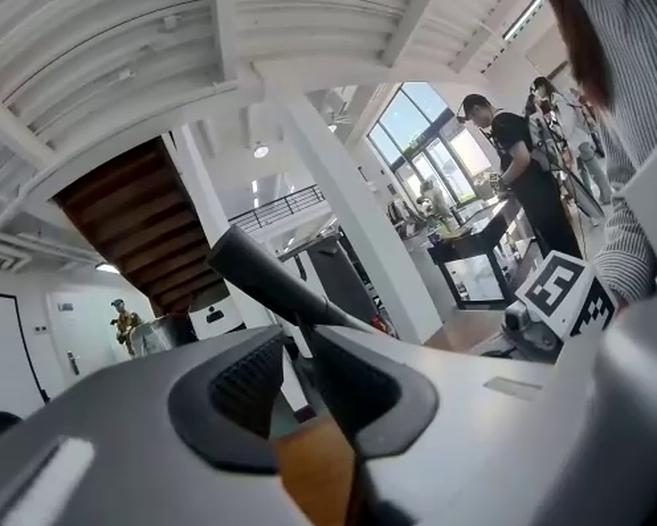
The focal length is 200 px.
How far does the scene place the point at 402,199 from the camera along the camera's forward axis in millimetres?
7797

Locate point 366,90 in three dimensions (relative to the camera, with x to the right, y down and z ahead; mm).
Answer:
(1508, -5713, 5325)

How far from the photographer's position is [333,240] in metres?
1.645

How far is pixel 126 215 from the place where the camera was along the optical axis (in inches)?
57.04

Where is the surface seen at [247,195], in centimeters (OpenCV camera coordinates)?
(-286.3, -236.9, 640.5)

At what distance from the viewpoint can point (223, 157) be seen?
210.75 inches

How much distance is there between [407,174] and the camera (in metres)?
7.321

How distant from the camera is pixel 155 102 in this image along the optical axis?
834 millimetres

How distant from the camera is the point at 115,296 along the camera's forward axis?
2.511m

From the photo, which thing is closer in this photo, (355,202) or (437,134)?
(355,202)

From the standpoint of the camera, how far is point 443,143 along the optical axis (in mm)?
5497

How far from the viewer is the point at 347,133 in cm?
721.3

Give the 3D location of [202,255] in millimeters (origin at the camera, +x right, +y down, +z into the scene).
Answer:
(-1661, -64, 2329)

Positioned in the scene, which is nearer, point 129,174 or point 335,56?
point 129,174

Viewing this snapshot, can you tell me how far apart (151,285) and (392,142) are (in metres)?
8.631

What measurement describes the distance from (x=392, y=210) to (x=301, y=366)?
762.8 cm

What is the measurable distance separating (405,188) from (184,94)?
822.6 cm

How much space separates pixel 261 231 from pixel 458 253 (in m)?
6.473

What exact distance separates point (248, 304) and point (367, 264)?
0.811 m

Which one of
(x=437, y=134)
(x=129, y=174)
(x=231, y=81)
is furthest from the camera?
(x=437, y=134)

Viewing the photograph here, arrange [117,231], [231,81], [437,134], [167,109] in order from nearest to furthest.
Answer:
1. [167,109]
2. [231,81]
3. [117,231]
4. [437,134]

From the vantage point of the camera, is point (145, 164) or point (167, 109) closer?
point (167, 109)

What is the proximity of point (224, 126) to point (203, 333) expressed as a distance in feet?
19.276
